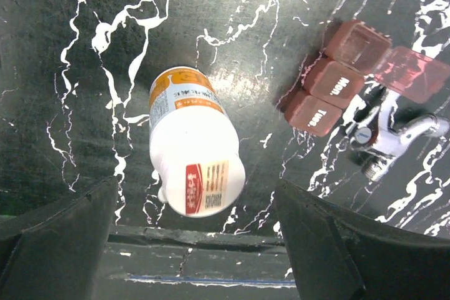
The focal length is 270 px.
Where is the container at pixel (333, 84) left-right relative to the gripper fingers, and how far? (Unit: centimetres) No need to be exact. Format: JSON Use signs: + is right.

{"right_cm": 10}

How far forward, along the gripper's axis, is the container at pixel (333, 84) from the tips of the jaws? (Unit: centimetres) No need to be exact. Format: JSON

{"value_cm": 9}

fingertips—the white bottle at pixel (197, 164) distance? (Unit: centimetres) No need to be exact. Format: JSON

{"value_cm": 3}

